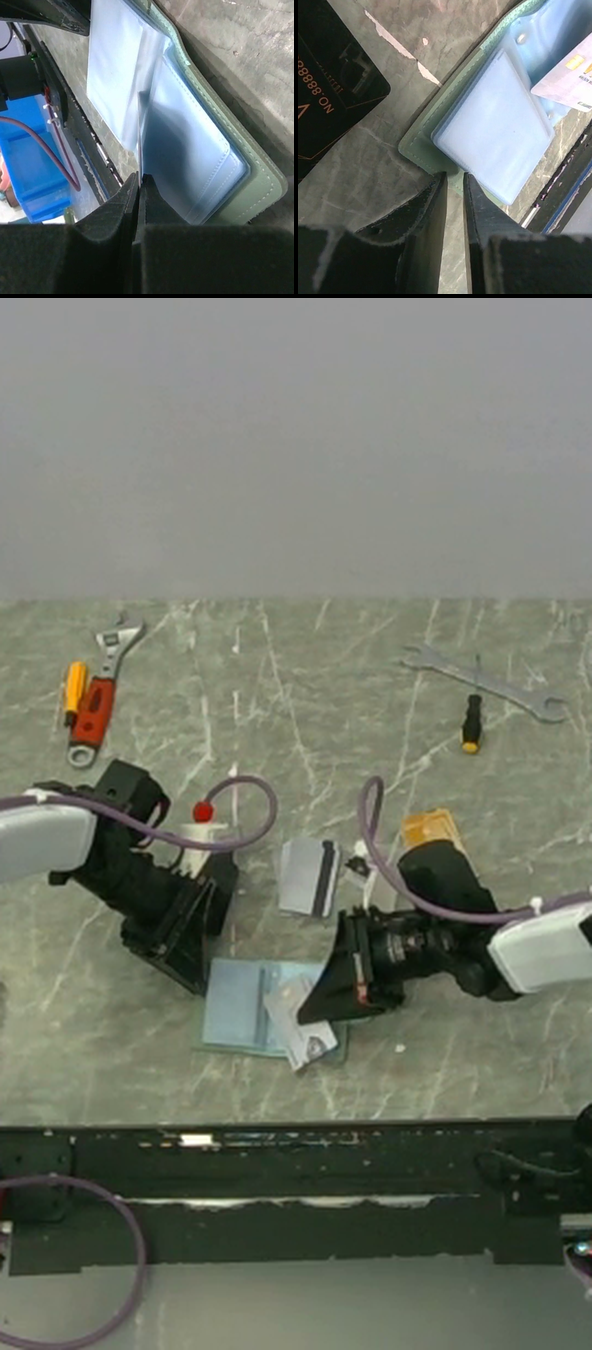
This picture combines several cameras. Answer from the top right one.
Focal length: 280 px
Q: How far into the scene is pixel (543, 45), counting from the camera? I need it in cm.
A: about 14.5 centimeters
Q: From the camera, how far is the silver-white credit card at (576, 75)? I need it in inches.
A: about 6.3 inches
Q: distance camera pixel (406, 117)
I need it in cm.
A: about 12.2 centimeters
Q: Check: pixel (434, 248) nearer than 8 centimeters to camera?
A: no
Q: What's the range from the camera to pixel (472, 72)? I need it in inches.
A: about 5.1 inches
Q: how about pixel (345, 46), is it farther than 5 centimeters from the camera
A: yes
